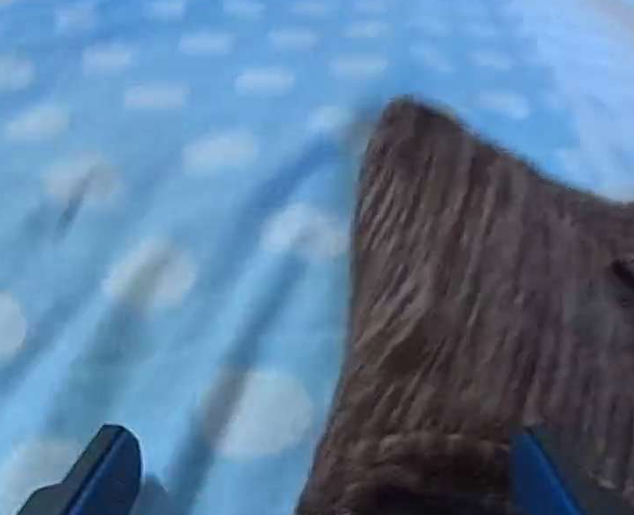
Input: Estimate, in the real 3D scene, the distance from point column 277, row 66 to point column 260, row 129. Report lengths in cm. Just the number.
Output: 7.0
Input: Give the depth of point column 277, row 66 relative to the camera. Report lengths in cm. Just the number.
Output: 28.8
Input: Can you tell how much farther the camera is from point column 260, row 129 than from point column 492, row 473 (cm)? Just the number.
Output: 10.7
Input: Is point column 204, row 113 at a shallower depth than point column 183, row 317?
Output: No.
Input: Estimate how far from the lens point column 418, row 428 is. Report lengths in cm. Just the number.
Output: 13.7
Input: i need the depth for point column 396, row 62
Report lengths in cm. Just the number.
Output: 31.9
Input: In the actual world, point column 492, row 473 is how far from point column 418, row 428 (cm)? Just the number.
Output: 2.4
